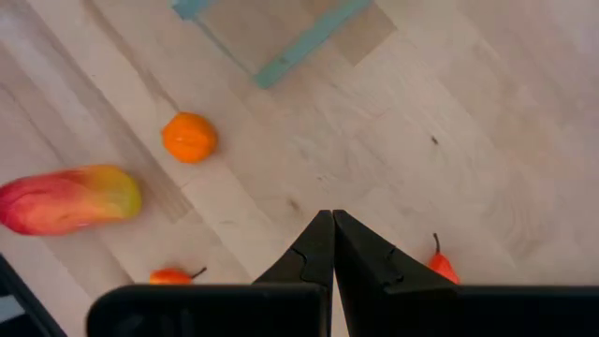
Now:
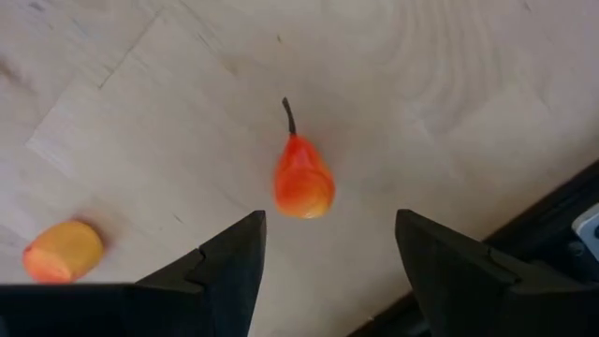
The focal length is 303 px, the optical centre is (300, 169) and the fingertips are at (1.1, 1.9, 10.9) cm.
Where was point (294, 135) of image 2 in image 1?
[438, 252]
